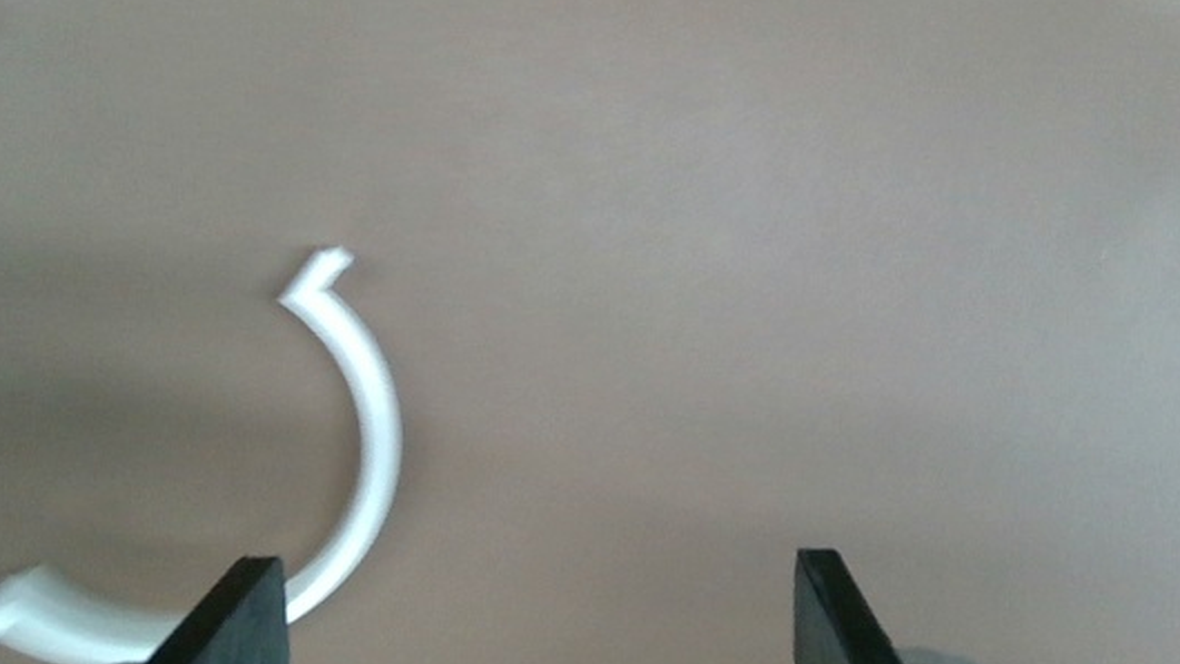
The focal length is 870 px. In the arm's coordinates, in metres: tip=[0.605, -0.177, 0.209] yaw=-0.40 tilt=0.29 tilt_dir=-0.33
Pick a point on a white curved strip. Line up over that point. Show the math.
White curved strip: at (36, 609)
Spot straight below the gripper: (430, 359)
Offset right in the image ≈ -0.152 m
Offset up in the image ≈ -0.083 m
Image right, in the arm's axes = (cos(yaw), sin(yaw)) = (cos(-0.40), sin(-0.40)) = (0.921, -0.389)
Image up, in the arm's axes = (-sin(yaw), cos(yaw)) = (0.389, 0.921)
Move = offset right × image right + offset up × image up = -0.152 × (0.921, -0.389) + (-0.083) × (0.389, 0.921) = (-0.172, -0.017) m
Target = tip + move = (0.605, -0.177) + (-0.172, -0.017) = (0.433, -0.194) m
Distance to move = √((-0.172)² + (-0.017)²) = 0.173 m
Lined up before the move (within 0.02 m)? 0.173 ≥ 0.02, so no
